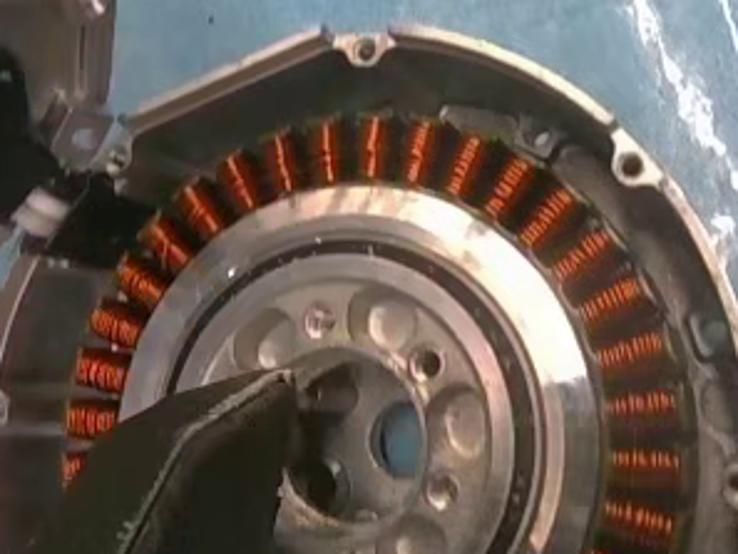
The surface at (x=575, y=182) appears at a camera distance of 11 centimeters.
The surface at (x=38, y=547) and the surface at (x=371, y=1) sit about 11 centimeters from each other.
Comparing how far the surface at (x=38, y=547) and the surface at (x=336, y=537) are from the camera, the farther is the surface at (x=336, y=537).
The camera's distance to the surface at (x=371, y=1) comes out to 15 centimeters.
